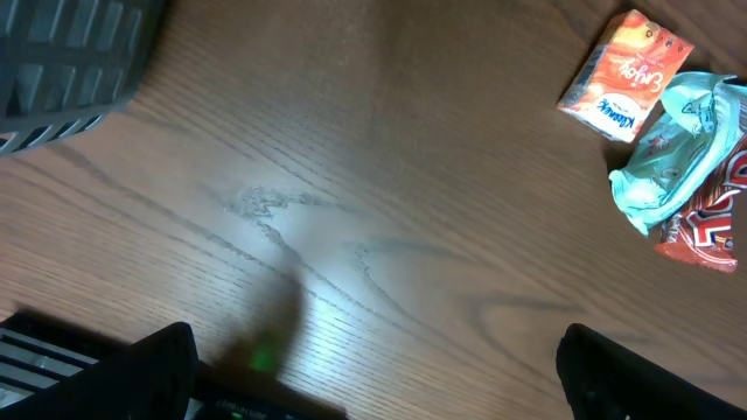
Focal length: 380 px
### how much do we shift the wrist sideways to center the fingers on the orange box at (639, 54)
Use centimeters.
Something like 18 cm to the right.

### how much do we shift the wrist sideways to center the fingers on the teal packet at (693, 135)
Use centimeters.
Something like 23 cm to the right.

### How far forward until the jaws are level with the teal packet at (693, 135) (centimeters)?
19 cm.

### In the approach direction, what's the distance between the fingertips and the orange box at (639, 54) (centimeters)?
Roughly 20 cm.

